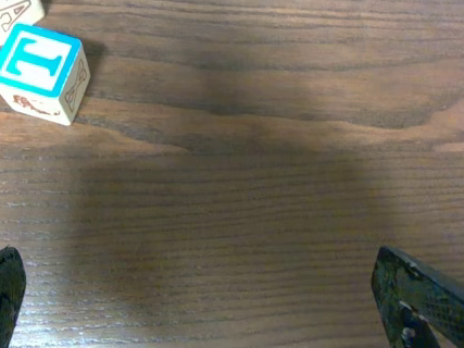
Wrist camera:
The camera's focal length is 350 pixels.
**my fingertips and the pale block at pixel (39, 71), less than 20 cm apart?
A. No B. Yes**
B. Yes

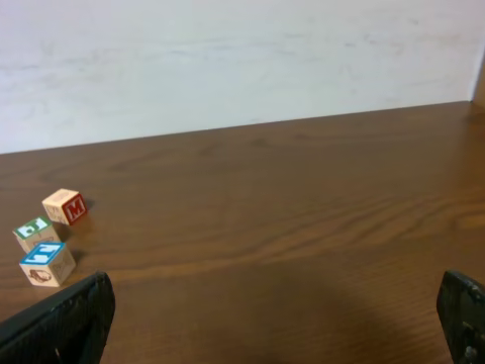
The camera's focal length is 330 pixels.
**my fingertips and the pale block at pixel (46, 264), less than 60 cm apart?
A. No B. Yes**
B. Yes

